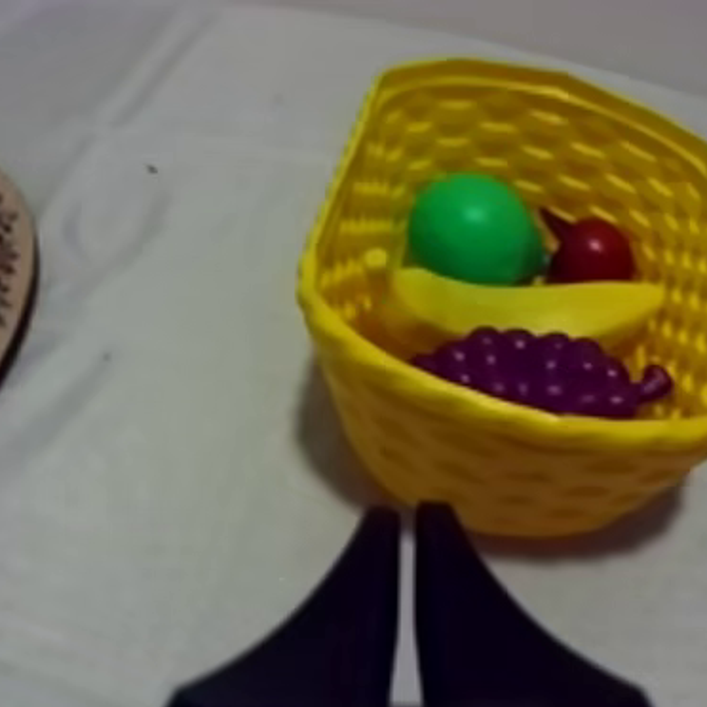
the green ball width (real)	7 cm
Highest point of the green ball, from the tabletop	6 cm
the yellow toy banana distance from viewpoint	33 cm
